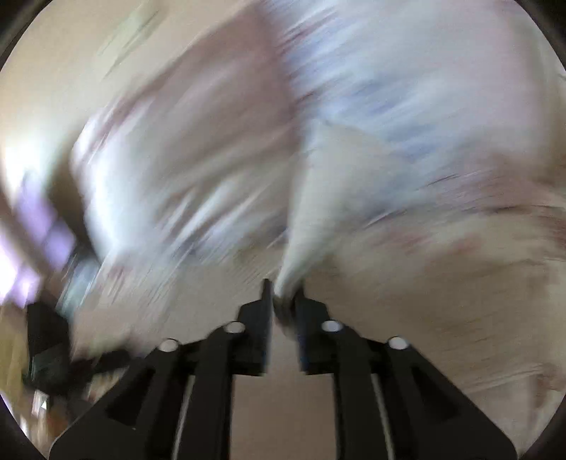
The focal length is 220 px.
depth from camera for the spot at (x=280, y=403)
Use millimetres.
163 mm
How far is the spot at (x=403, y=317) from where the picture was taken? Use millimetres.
183 mm
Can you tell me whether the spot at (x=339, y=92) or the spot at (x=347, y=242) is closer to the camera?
the spot at (x=339, y=92)
